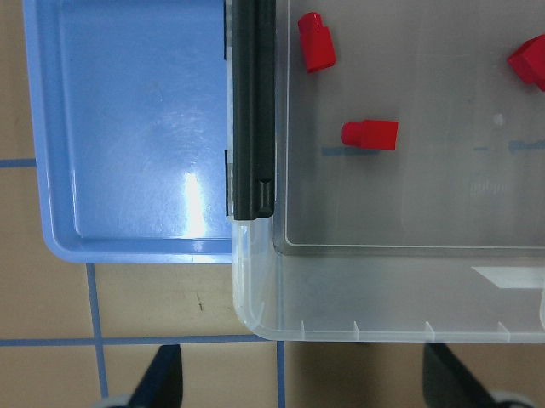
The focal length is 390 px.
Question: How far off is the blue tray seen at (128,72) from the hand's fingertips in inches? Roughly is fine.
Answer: That's about 16 inches.

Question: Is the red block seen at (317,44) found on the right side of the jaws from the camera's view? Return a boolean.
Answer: True

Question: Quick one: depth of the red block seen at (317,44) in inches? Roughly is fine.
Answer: The camera is 16 inches from the red block seen at (317,44).

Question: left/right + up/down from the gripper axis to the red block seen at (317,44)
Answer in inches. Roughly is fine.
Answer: The in-plane displacement from the gripper axis to the red block seen at (317,44) amounts to 1 inch right and 8 inches up.

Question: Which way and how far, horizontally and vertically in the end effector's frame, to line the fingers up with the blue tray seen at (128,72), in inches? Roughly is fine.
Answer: Aligning the claw with the blue tray seen at (128,72) in gripper coordinates takes 7 inches left and 7 inches up.

